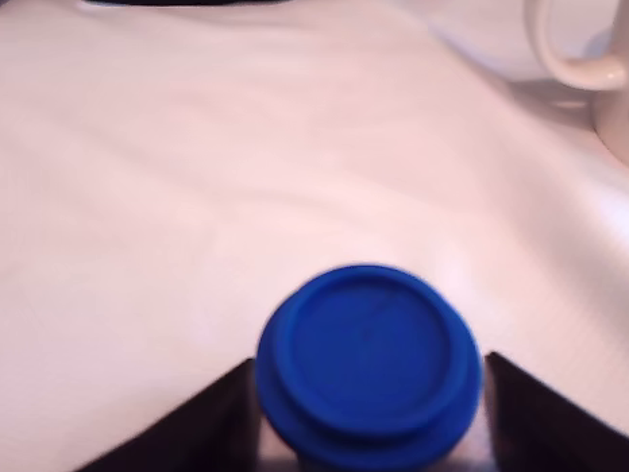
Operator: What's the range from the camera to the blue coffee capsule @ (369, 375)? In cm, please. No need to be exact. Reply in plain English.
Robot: The range from the camera to the blue coffee capsule @ (369, 375) is 9 cm.
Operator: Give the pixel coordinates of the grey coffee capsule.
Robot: I can't see the grey coffee capsule here.
